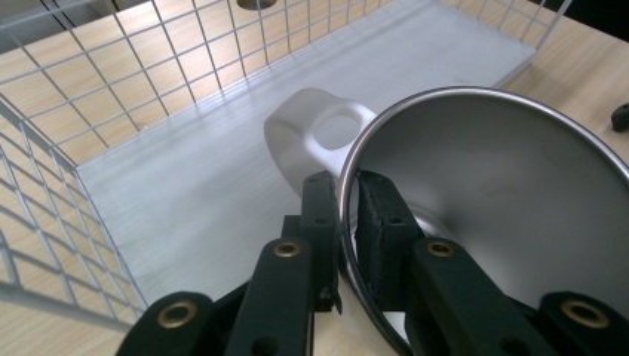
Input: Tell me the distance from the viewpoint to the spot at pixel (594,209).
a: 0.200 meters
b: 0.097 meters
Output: b
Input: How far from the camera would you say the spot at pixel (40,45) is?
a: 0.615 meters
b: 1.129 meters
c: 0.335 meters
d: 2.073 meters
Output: c
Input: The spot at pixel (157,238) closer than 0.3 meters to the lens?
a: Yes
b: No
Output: a
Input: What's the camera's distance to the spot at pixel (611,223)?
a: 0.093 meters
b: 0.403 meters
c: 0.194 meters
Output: a
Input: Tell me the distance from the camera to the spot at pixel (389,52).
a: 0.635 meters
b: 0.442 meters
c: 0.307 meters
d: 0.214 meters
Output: c
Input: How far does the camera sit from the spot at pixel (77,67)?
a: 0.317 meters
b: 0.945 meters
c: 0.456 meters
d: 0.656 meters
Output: a
